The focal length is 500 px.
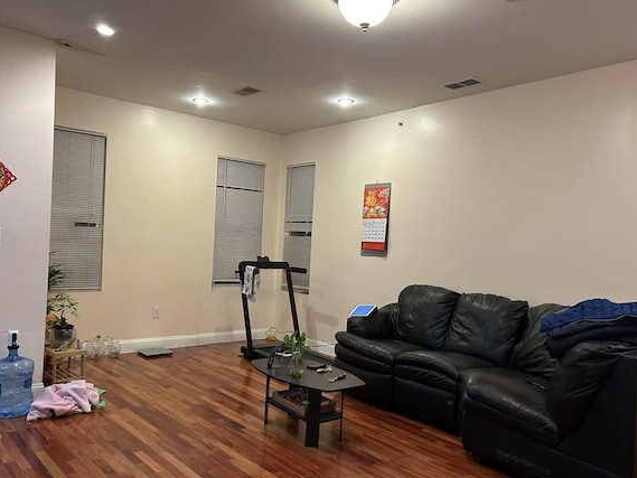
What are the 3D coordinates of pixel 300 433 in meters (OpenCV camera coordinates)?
(-0.12, 1.32, 3.33)

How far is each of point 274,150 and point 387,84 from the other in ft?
8.49

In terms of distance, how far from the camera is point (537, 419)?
2.66m

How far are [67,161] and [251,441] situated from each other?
3433 millimetres

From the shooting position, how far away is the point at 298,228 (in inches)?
250

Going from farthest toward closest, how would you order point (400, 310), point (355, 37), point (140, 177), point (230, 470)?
1. point (140, 177)
2. point (400, 310)
3. point (355, 37)
4. point (230, 470)

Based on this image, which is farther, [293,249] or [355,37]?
[293,249]

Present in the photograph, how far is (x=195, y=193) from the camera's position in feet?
19.2

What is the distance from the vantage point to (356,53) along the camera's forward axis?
359 cm

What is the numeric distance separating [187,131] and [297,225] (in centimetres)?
174

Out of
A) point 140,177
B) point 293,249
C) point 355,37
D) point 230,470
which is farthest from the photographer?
point 293,249

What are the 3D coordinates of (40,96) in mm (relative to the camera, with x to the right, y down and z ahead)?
(-2038, -1043, 3671)

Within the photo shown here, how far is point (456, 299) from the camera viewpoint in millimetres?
4345

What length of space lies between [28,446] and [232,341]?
330cm

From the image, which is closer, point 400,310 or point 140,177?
point 400,310

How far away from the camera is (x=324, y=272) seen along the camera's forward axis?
591 cm

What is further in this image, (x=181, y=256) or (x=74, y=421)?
(x=181, y=256)

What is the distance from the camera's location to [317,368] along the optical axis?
3.50 m

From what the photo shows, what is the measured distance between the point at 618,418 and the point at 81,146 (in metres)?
5.01

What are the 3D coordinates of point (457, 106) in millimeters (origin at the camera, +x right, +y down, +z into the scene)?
(1284, -1220, 4605)

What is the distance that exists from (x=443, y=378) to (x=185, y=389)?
7.02 feet

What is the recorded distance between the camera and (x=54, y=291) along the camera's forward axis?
4.89 metres

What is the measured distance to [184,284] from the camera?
5.78 m
